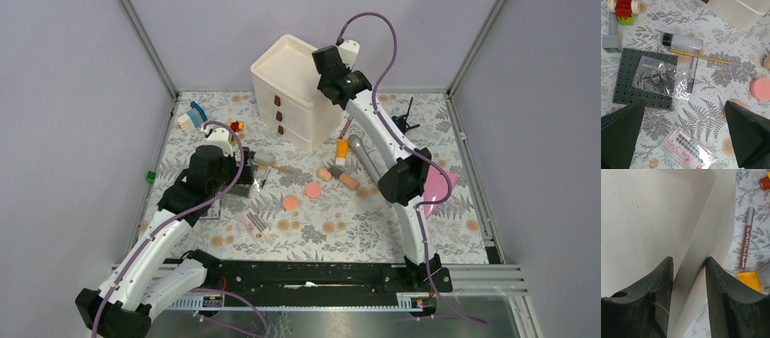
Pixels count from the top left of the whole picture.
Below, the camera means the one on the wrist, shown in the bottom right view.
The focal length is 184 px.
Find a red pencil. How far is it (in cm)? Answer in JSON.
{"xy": [746, 238], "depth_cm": 38.3}
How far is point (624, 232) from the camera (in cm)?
18.8
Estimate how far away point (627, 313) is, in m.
0.05
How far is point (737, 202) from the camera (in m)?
0.40
